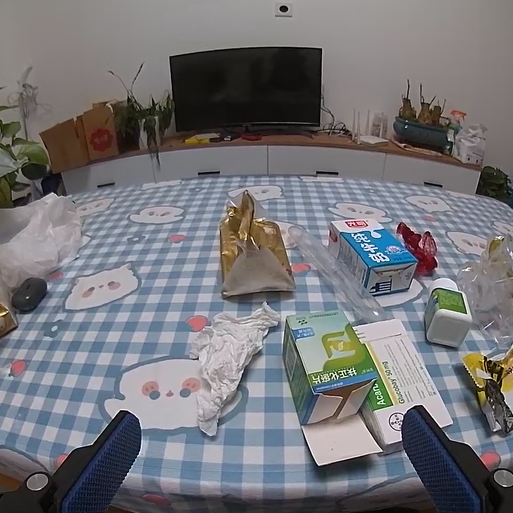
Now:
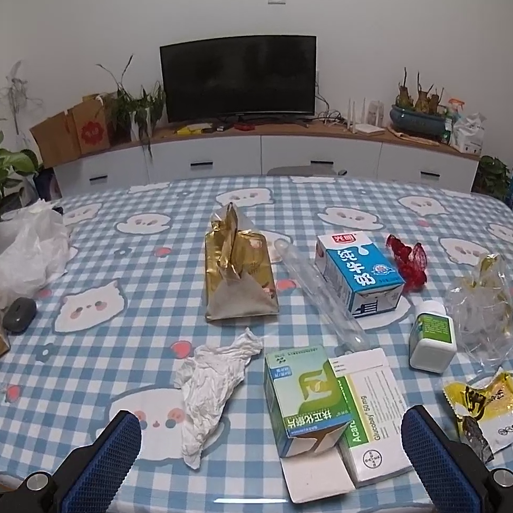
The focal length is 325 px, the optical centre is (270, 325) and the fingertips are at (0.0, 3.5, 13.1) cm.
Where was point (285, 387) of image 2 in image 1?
[308, 347]
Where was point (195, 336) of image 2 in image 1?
[211, 311]
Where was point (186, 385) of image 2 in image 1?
[204, 351]
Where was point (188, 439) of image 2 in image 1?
[204, 406]
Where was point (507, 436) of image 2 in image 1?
out of view
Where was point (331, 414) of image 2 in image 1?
[356, 371]
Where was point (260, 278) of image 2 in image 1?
[277, 256]
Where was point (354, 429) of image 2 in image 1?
[378, 393]
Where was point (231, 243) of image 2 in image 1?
[249, 221]
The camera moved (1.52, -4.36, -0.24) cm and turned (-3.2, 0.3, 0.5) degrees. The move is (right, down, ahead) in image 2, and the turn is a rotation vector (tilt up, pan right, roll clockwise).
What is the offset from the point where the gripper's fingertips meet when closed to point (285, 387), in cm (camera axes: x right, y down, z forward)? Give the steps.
Same point in image 1: (308, 347)
Lens distortion: small
Without the rotation = (308, 347) rotated by (3.2, -0.3, -0.5) degrees = (306, 328)
Shift in y = 328 - 387 = -59 px
Pixels from centre = 328 - 325 = 3 px
Depth = (focal length * move down - pixels from centre * move ahead) / shift = (325 * (-4.36) - 3 * (-0.24)) / (-59) = (-1417 - (-0.72)) / (-59) = -1416.28 / (-59) = 24.0 cm
Right of the camera = (x - centre x) * depth / focal length = (285 - 270) * 24.0 / 325 = 1.1 cm
Down from the camera = (y - centre y) * depth / focal length = (387 - 325) * 24.0 / 325 = 4.6 cm
From the fingertips = (right, down, depth) - fingertips = (1.1, 4.6, 24.0) - (0.0, 3.5, 13.1) = (1.1, 1.1, 10.9) cm
Would closing now pinch that exact spot? no
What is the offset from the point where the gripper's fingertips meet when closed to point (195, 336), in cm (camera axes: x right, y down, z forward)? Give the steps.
Same point in image 1: (211, 311)
Lens distortion: small
Without the rotation = (211, 311) rotated by (3.2, -0.3, -0.5) degrees = (209, 293)
Shift in y = 293 - 336 = -43 px
Pixels from centre = 293 - 325 = -32 px
Depth = (focal length * move down - pixels from centre * move ahead) / shift = (325 * (-4.36) - (-32) * (-0.24)) / (-43) = (-1417 - 7.68) / (-43) = -1424.68 / (-43) = 33.1 cm
Right of the camera = (x - centre x) * depth / focal length = (195 - 270) * 33.1 / 325 = -7.6 cm
Down from the camera = (y - centre y) * depth / focal length = (336 - 325) * 33.1 / 325 = 1.1 cm
From the fingertips = (right, down, depth) - fingertips = (-7.6, 1.1, 33.1) - (0.0, 3.5, 13.1) = (-7.6, -2.4, 20.0) cm
Would closing now pinch that exact spot? no
